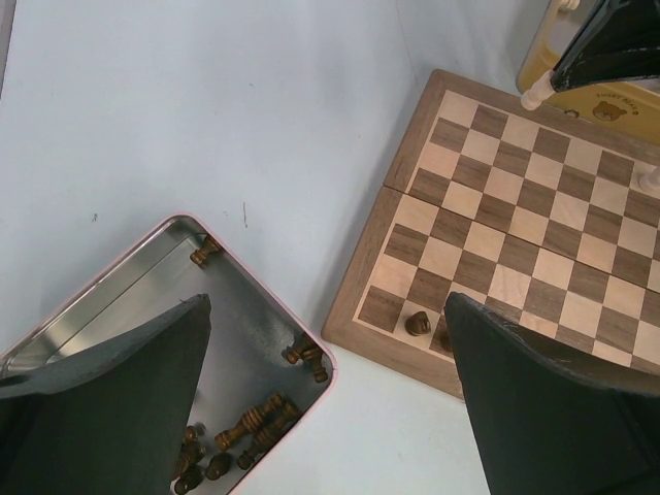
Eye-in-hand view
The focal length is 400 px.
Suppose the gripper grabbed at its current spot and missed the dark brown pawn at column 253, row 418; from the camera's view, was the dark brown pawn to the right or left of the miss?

left

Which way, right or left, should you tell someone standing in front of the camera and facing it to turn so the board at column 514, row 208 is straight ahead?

left

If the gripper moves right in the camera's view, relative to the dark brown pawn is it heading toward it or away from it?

away from it

